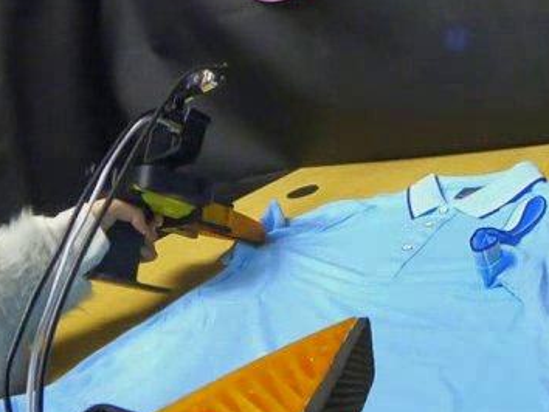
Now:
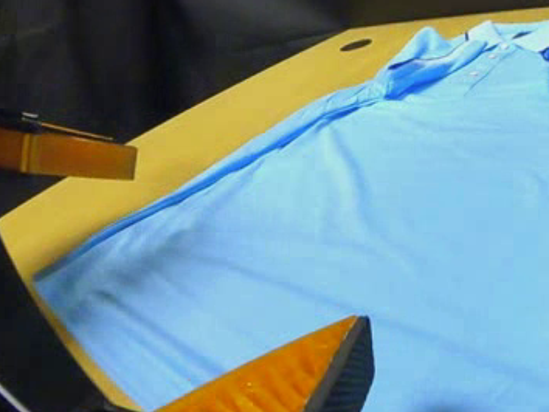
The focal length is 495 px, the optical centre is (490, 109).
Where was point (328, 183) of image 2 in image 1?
hidden
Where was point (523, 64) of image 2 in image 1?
[461, 235]
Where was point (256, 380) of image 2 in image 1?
on the gripper
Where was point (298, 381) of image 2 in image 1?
on the gripper
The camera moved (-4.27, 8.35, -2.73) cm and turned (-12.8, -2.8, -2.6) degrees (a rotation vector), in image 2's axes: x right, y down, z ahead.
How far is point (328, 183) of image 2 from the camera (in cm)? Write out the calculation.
Same point in image 1: hidden, so can't triangulate
Depth: about 34.5 cm
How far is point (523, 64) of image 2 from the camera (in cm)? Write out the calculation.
Same point in image 1: (461, 235)
Lens distortion: too large to triangulate
Depth: about 50.9 cm
